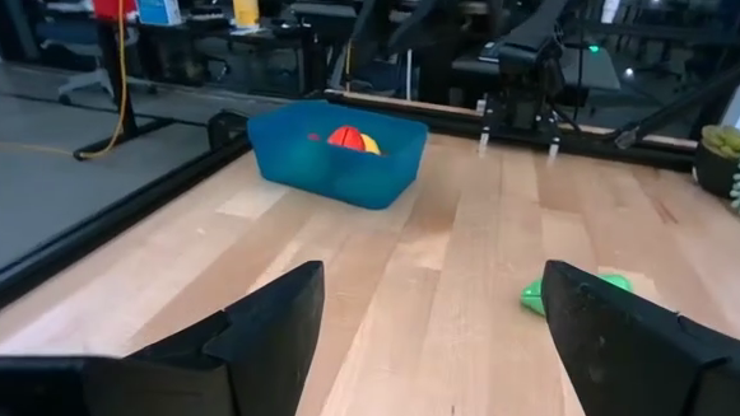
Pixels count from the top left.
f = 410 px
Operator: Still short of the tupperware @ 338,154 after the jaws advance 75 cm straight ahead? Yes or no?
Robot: No
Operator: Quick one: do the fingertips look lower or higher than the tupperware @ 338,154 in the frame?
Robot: Lower
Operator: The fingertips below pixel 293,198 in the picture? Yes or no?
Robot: Yes
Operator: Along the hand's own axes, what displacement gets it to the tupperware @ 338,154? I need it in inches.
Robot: 2.6 in left / 1.4 in down / 12.6 in forward
